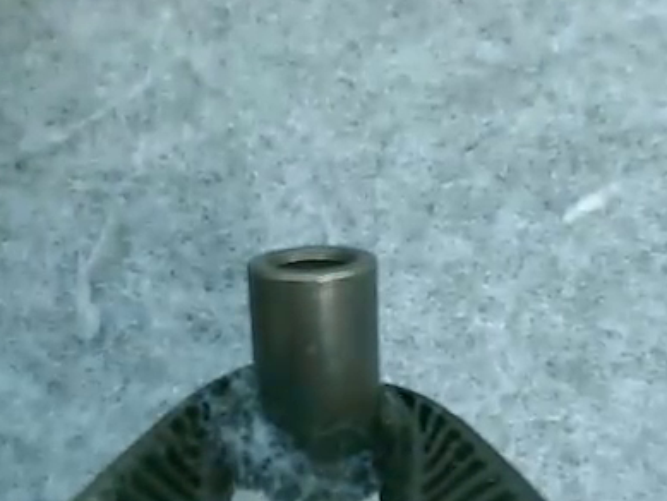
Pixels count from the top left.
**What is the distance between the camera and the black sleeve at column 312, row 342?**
About 10.1 centimetres.

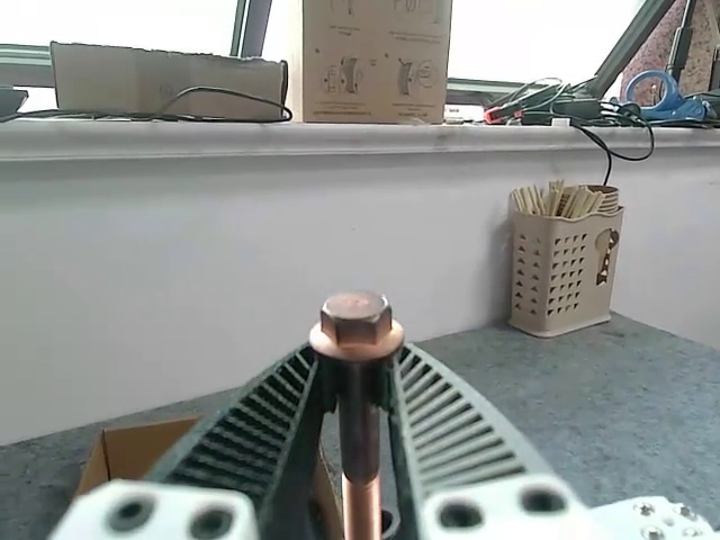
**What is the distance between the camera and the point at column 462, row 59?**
About 104.1 centimetres.

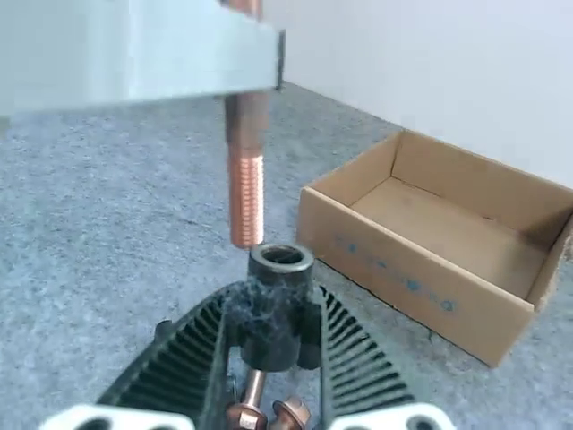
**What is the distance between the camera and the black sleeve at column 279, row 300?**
About 10.7 centimetres.

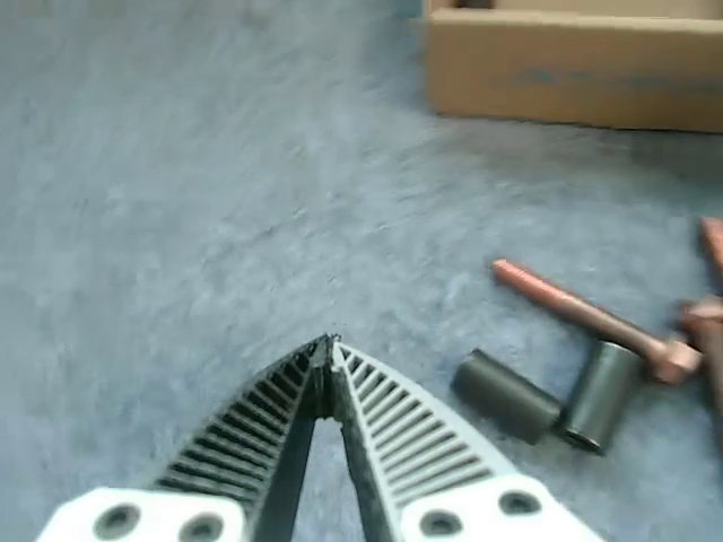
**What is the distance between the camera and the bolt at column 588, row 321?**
About 17.9 centimetres.

